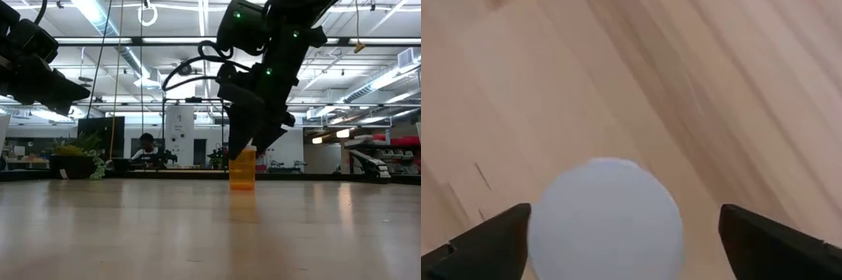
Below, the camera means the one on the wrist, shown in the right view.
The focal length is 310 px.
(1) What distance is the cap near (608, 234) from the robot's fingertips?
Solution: 0.8 inches
